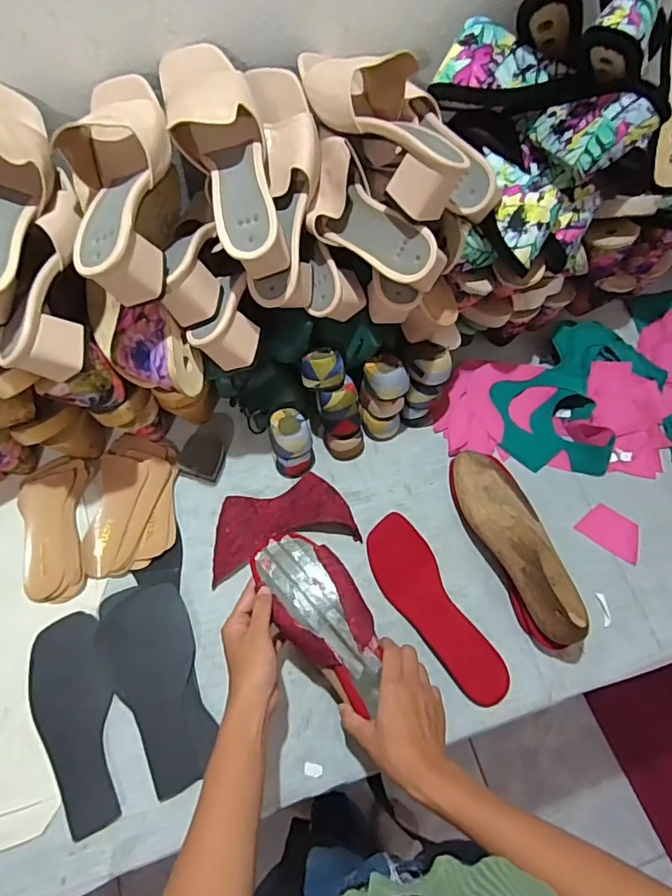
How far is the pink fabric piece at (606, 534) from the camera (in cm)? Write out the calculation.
Edges: (577, 522), (638, 559)
Physical size: about 9.3 cm
Size in the image = sqrt((638 - 577)^2 + (559 - 522)^2) = 71 px
Focal length: about 540 px
Distance from the camera = focal length * physical size / size in the image = 540 * 9.3 / 71 = 70.7 cm
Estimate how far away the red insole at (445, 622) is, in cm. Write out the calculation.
Edges: (378, 522), (496, 705)
Physical size: about 25.9 cm
Size in the image = sqrt((496 - 378)^2 + (705 - 522)^2) = 218 px
Distance from the camera = focal length * physical size / size in the image = 540 * 25.9 / 218 = 64.2 cm
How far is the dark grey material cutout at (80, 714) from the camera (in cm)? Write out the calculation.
Edges: (55, 621), (98, 831)
Physical size: about 23.4 cm
Size in the image = sqrt((98 - 55)^2 + (831 - 621)^2) = 214 px
Distance from the camera = focal length * physical size / size in the image = 540 * 23.4 / 214 = 59.0 cm
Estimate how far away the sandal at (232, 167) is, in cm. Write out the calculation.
Edges: (192, 45), (255, 279)
Physical size: about 23.9 cm
Size in the image = sqrt((255 - 192)^2 + (279 - 45)^2) = 242 px
Distance from the camera = focal length * physical size / size in the image = 540 * 23.9 / 242 = 53.3 cm
